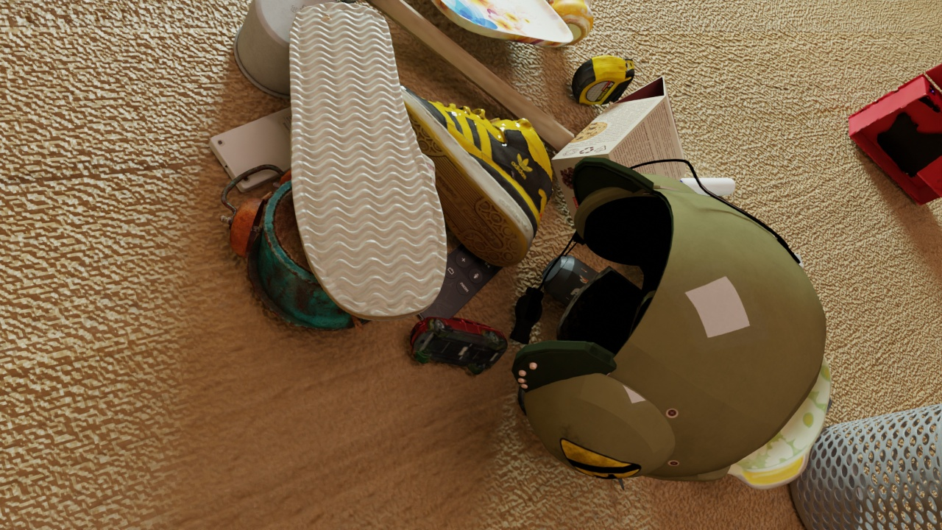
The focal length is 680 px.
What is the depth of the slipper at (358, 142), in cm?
51.1
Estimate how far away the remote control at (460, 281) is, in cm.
64.2
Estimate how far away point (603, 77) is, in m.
0.778
